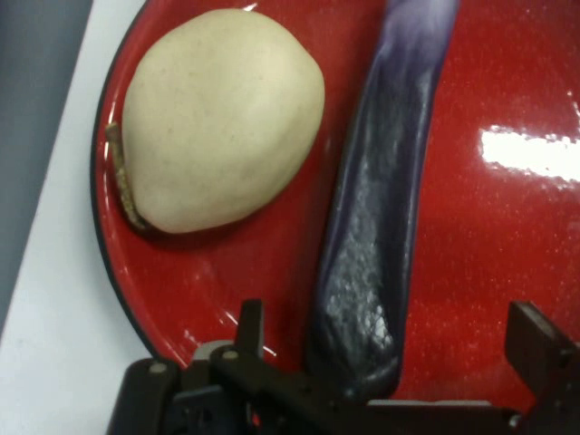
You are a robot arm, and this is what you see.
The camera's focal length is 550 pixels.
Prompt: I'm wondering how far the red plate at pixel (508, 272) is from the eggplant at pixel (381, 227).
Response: 67 millimeters

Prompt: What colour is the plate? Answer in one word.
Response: Red

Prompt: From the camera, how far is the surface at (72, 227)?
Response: 252 millimeters

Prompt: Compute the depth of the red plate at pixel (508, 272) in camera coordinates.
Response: 230 millimeters

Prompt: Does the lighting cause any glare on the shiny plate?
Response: Yes, there is a bright white reflection on the right side of the plate.

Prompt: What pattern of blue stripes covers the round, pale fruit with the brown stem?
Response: None; it has no blue stripes.

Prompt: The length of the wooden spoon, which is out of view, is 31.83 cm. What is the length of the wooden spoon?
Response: 31.83 cm

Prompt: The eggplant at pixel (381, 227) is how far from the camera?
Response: 203 millimeters

